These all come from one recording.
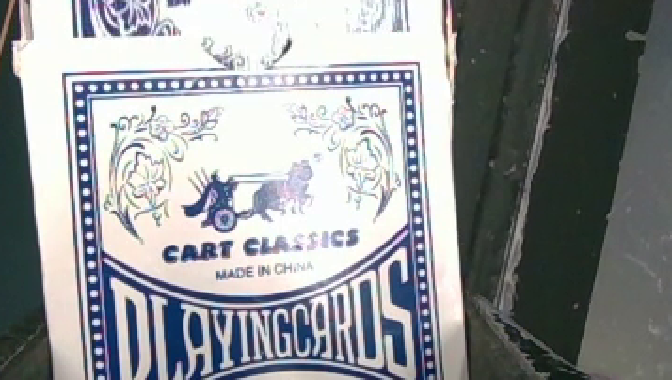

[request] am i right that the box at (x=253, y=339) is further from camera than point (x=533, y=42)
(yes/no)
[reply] No
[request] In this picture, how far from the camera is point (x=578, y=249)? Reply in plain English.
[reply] Point (x=578, y=249) is at a depth of 41.8cm.
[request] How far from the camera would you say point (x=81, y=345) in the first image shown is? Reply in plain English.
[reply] From the lens, point (x=81, y=345) in the first image shown is about 11.4cm away.
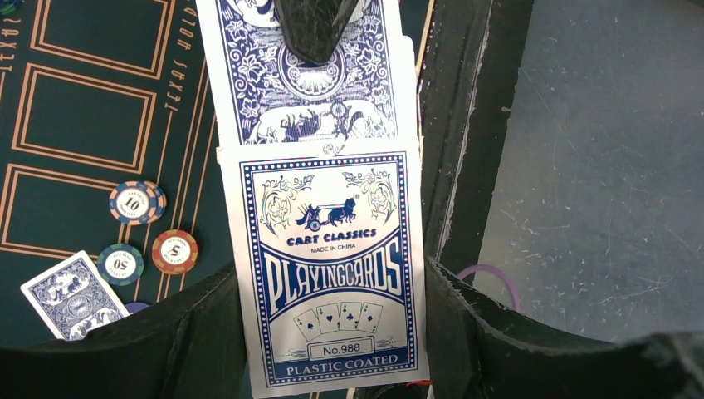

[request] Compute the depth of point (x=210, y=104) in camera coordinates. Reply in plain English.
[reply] The z-distance from the camera to point (x=210, y=104) is 34.8cm.
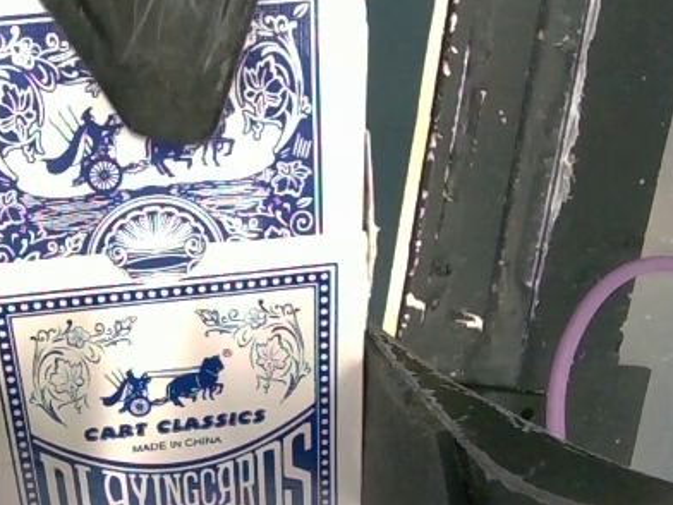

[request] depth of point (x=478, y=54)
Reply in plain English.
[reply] The distance between the lens and point (x=478, y=54) is 34.5cm.
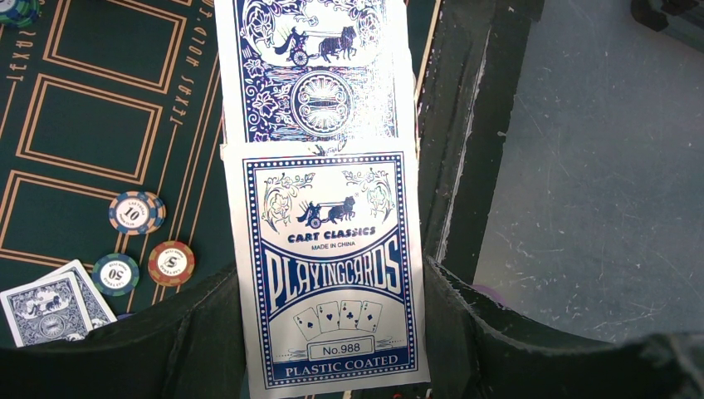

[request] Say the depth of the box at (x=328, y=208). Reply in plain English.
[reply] The box at (x=328, y=208) has a depth from the camera of 11.8cm.
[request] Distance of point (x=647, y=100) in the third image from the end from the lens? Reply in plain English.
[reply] From the look of it, point (x=647, y=100) in the third image from the end is 44.0cm from the camera.
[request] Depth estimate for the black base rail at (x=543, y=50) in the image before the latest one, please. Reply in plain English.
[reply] Along the camera's viewing axis, the black base rail at (x=543, y=50) in the image before the latest one is 35.0cm out.
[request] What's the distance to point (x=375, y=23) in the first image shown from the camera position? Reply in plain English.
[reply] From the lens, point (x=375, y=23) in the first image shown is about 12.5cm away.
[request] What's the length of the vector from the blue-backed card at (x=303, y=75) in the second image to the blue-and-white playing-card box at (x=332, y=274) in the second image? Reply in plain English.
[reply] The real-world distance between the blue-backed card at (x=303, y=75) in the second image and the blue-and-white playing-card box at (x=332, y=274) in the second image is approximately 6.5cm.
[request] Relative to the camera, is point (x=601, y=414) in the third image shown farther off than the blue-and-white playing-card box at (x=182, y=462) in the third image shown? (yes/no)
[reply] Yes
